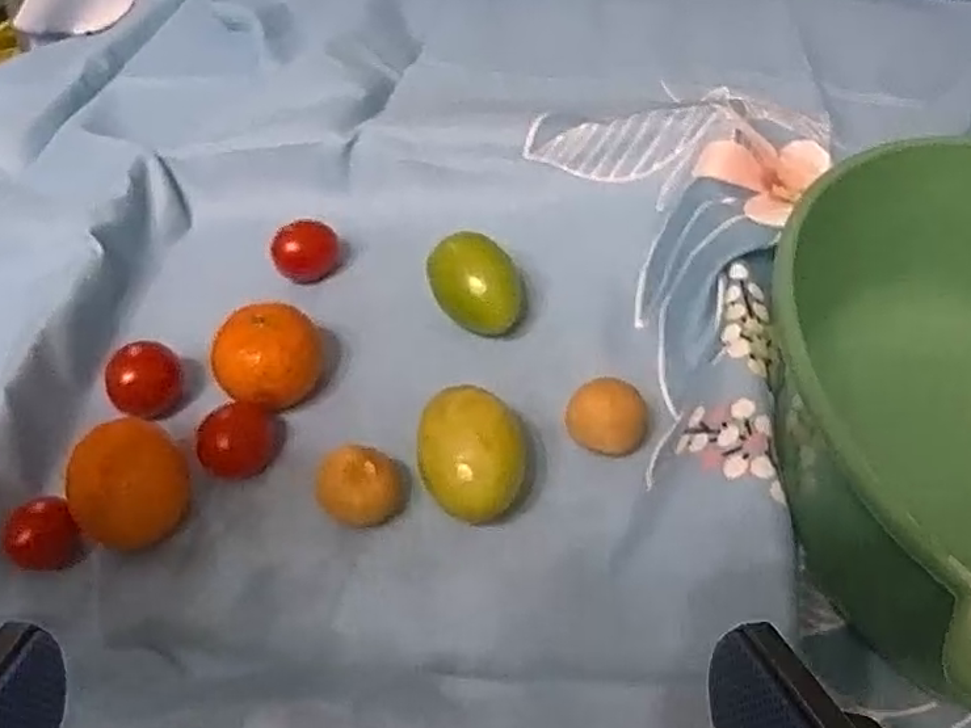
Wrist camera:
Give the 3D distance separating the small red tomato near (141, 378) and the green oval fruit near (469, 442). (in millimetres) 135 mm.
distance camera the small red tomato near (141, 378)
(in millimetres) 305 mm.
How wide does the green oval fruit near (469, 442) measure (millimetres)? 35 mm.
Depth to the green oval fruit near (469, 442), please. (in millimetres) 248 mm.
